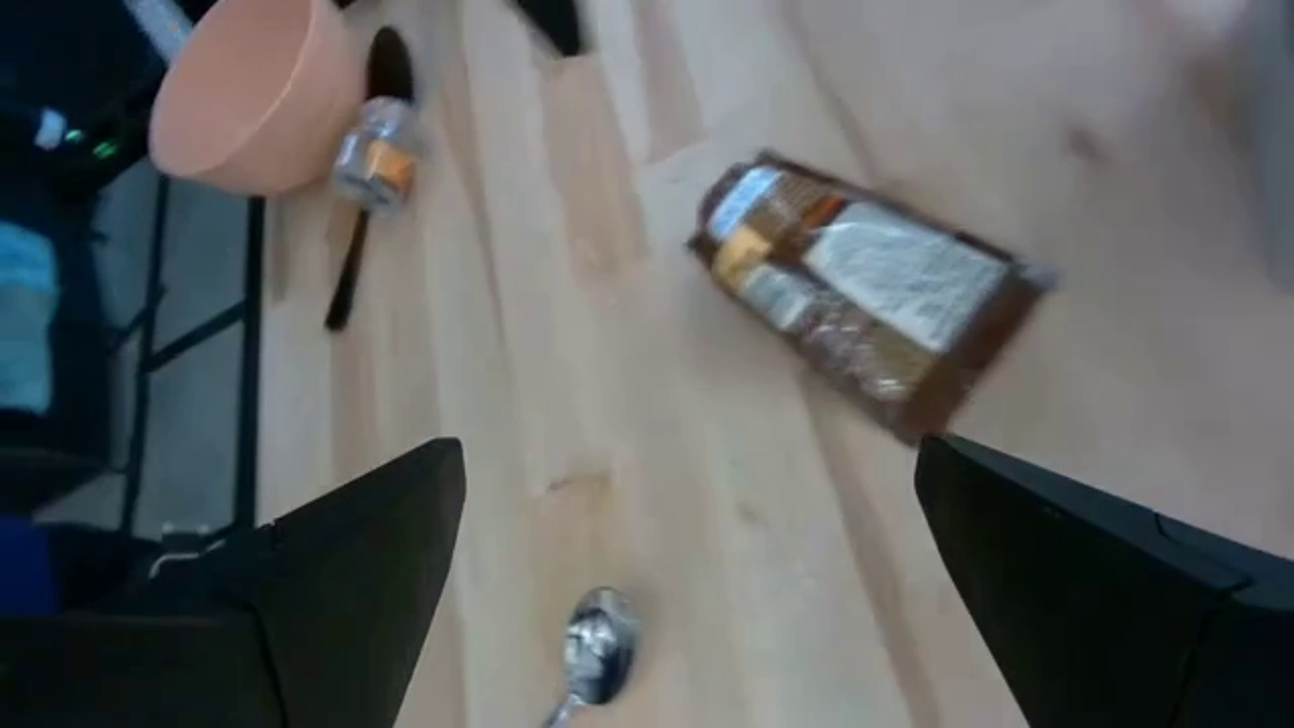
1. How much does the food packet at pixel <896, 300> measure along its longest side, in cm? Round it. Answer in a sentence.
The maximum extent of the food packet at pixel <896, 300> is roughly 12 centimetres.
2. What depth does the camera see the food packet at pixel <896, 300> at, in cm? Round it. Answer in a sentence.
The distance from the camera to the food packet at pixel <896, 300> comes out to 25 centimetres.
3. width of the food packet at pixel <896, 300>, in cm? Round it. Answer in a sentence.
To grasp the food packet at pixel <896, 300>, the gripper must open about 7 centimetres.
